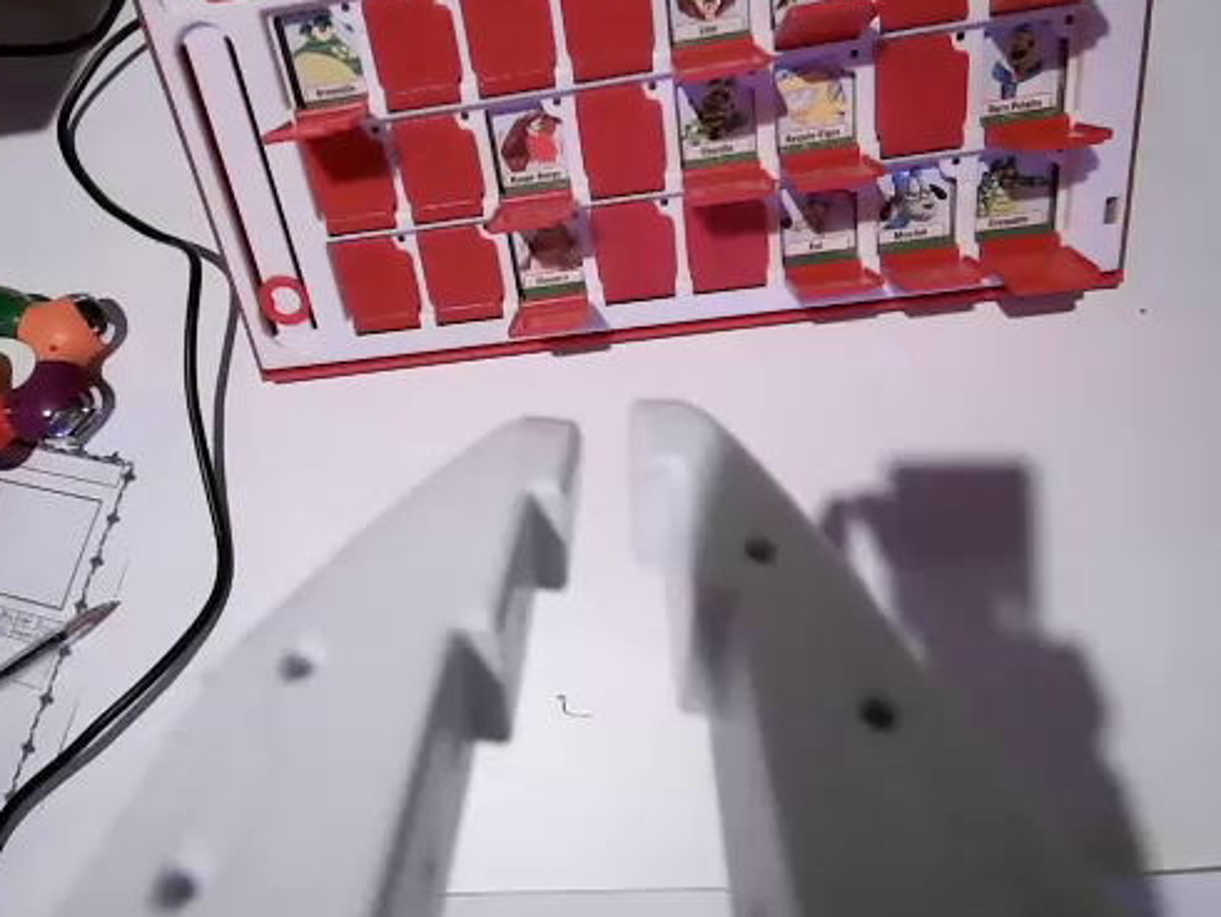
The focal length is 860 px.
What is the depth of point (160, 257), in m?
0.369
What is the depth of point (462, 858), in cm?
27.2
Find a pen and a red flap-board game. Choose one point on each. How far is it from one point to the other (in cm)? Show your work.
Pen: pixel (63, 636), depth ≈ 31.8 cm
Red flap-board game: pixel (544, 58), depth ≈ 27.5 cm
Offset across the image ≈ 26.6 cm
Depth offset = 31.8 - 27.5 = 4.3 cm
Straight-line distance = √(offset across the image² + depth offset²) = √(26.6² + 4.3²) = 26.9 cm
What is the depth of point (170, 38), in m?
0.279
